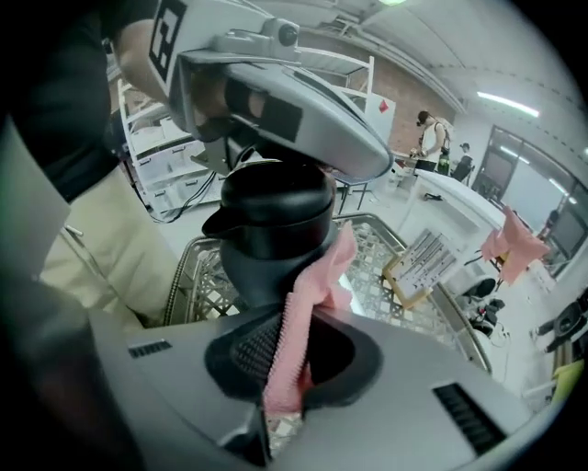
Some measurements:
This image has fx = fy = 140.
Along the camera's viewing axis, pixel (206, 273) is 28.3 centimeters out.
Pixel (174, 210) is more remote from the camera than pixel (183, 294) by 133.9 centimeters.
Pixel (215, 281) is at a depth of 27.1 centimeters.
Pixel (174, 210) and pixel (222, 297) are 214.8 centimeters apart.
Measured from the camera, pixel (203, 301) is 23.8 centimeters away.
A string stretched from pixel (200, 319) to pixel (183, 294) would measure 7.3 centimeters.
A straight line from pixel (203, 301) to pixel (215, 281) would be 4.9 centimeters long.
